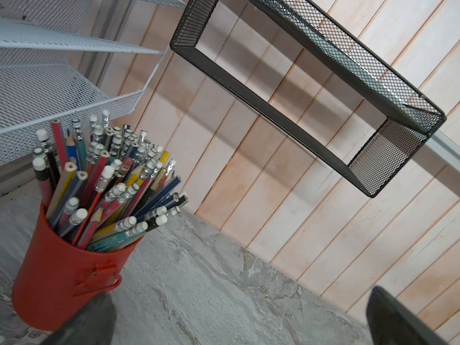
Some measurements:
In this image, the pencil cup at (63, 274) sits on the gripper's left.
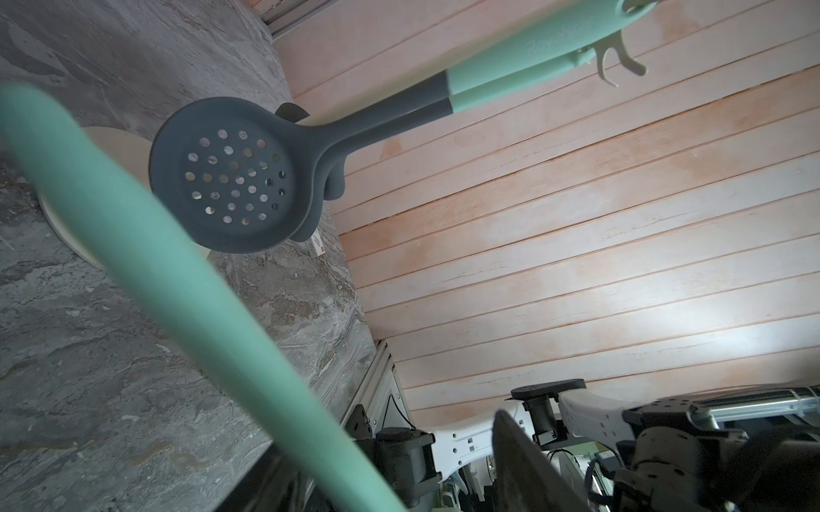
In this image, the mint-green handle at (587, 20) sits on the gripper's right.
